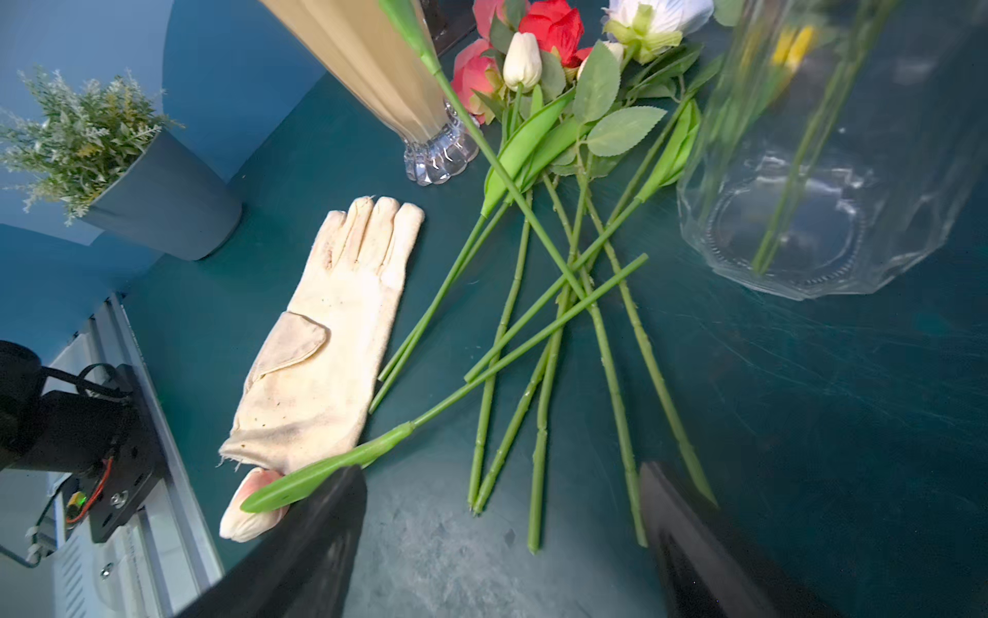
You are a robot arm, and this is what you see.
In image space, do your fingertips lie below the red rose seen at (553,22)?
Yes.
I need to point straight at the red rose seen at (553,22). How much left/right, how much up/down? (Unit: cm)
5.1 centimeters right, then 15.3 centimeters up.
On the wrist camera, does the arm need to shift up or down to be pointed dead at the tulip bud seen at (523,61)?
Up.
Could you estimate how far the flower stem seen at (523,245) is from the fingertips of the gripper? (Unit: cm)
20.5 centimeters.
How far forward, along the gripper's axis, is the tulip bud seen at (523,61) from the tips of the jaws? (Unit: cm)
29.1 centimeters.
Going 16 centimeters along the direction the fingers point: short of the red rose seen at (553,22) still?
Yes.
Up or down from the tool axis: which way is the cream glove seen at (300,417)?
Down.
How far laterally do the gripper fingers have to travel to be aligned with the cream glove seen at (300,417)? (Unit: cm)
15.8 centimeters left.
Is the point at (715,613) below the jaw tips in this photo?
Yes.
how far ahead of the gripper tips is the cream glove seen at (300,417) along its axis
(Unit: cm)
14.5 centimeters.
